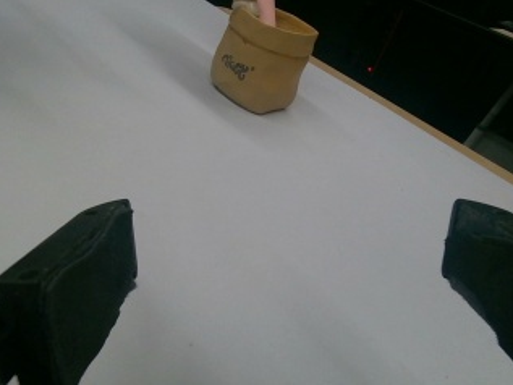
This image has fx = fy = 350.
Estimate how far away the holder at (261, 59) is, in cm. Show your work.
Real size ≈ 7.6 cm
Edges: (221, 41), (302, 68)
Size in pixels = √((302 - 221)² + (68 - 41)²) = 85 px
Depth = focal length × real size / size in pixels = 350 × 7.6 / 85 = 31.3 cm
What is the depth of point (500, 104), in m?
1.395
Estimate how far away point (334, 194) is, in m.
0.259
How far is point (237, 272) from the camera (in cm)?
17.9
